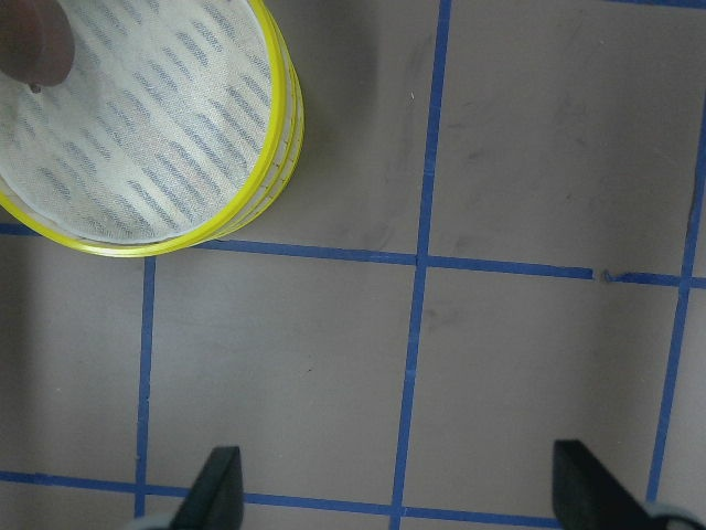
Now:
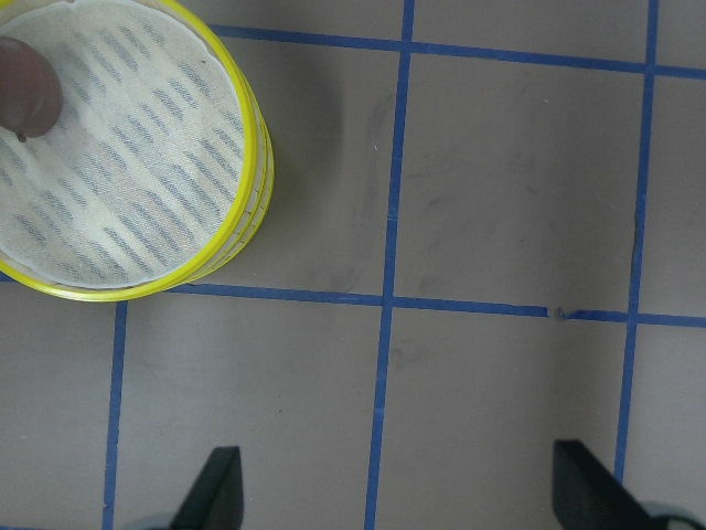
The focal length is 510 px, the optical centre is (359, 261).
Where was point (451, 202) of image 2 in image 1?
[493, 155]
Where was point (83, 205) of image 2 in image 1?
[106, 157]
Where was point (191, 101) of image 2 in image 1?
[216, 44]
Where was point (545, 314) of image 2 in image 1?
[590, 276]
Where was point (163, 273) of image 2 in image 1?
[190, 228]
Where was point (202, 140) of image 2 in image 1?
[228, 87]
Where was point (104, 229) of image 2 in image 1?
[128, 182]
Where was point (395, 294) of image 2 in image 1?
[430, 253]
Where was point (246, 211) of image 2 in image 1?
[274, 163]
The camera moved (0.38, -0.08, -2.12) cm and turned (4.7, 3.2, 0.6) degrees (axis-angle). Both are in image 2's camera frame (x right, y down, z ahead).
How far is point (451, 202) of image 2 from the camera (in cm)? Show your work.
Match in image 1: (493, 155)
Lens distortion: small
Corrected for the turn = (493, 155) rotated by (-4.7, -3.2, -0.6) degrees = (460, 198)
Disparity in x = 460 - 451 = 9 px, too small to triangulate
Depth by eye ~ 48.1 cm
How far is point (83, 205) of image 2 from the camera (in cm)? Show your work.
Match in image 1: (106, 157)
Lens distortion: small
Corrected for the turn = (106, 157) rotated by (-4.7, -3.2, -0.6) degrees = (72, 200)
Disparity in x = 72 - 83 = -11 px
Pixels from centre = 72 - 359 = -287 px
Depth = (focal length * move right - pixels from centre * move ahead) / disparity = (510 * 0.38 - (-287) * (-2.12)) / (-11) = (193.8 - 608.44) / (-11) = -414.64 / (-11) = 37.7 cm
